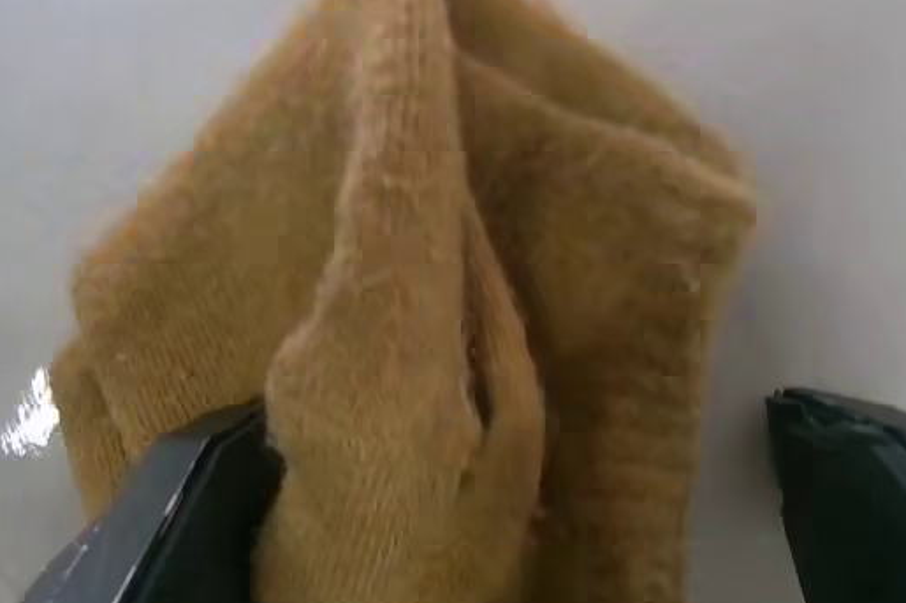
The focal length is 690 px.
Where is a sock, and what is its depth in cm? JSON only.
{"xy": [438, 366], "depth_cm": 6.9}
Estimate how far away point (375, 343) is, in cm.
6.7
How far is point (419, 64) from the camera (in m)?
0.072
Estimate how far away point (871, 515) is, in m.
0.071
